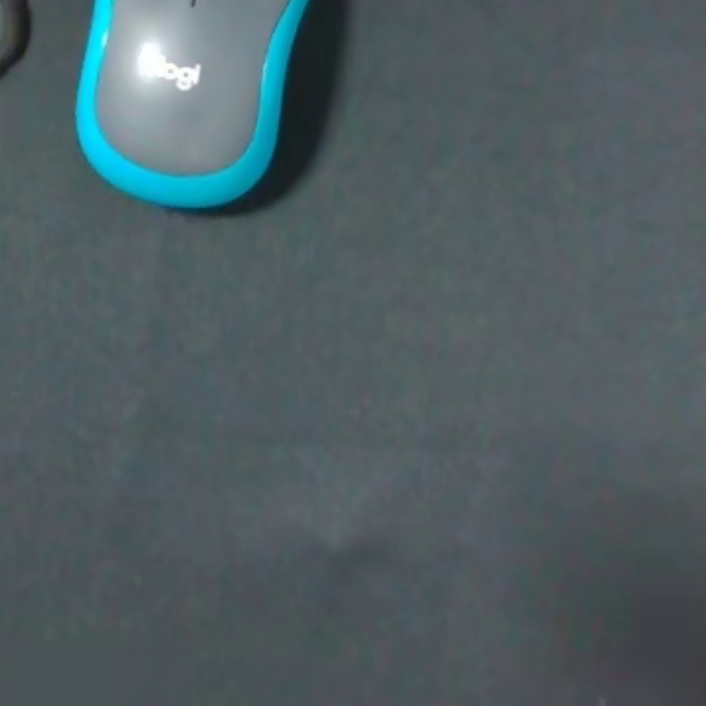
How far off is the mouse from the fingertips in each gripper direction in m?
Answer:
Left 0.011 meters, up 0.003 meters and forward 0.205 meters.
